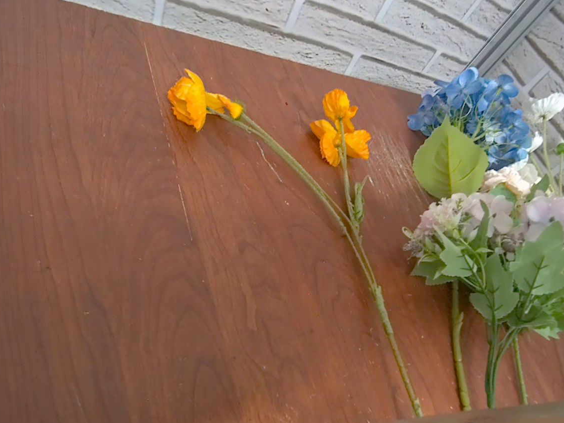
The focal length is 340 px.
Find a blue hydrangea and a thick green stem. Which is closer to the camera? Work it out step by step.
Blue hydrangea: at (469, 100), depth ≈ 49.5 cm
Thick green stem: at (246, 123), depth ≈ 37.0 cm
Compare the depths: 37.0 < 49.5
Answer: thick green stem
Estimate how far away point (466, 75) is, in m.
0.48
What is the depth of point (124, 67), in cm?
33.1
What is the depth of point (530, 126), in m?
0.61
